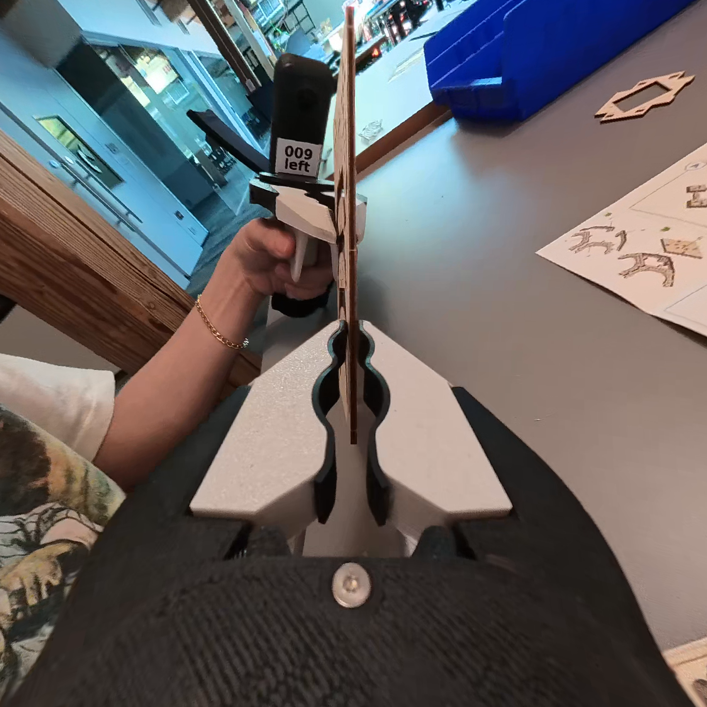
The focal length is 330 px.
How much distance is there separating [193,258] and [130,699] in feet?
16.566

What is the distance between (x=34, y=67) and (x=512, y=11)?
18.075 ft

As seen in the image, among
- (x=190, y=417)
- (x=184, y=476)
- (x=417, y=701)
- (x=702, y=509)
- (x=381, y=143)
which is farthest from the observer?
(x=381, y=143)

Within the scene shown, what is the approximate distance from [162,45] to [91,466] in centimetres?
696.8

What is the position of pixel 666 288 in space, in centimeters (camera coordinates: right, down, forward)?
(16.5, -3.4, 17.7)

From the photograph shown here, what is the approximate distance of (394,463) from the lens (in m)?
0.073

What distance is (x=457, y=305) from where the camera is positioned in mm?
255

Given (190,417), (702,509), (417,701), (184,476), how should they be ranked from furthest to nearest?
(190,417) → (702,509) → (184,476) → (417,701)

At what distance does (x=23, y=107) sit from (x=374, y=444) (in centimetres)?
499.2

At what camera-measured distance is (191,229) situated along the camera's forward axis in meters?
4.759

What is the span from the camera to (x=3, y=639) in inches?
6.72

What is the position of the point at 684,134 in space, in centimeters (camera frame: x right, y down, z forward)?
(23.8, -15.7, 24.2)

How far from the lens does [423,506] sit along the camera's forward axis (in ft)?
0.215

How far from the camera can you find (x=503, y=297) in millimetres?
237

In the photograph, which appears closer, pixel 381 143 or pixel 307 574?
pixel 307 574

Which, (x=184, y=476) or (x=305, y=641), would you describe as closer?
(x=305, y=641)

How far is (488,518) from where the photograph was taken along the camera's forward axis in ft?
0.207

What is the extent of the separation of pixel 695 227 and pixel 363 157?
52.2cm

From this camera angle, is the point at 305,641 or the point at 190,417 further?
the point at 190,417

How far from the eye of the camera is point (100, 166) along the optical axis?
372.6 centimetres

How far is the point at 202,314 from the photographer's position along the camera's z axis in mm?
337

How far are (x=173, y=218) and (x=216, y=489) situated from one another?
17.499ft

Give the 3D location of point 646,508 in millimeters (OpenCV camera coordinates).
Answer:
(113, 60, 130)
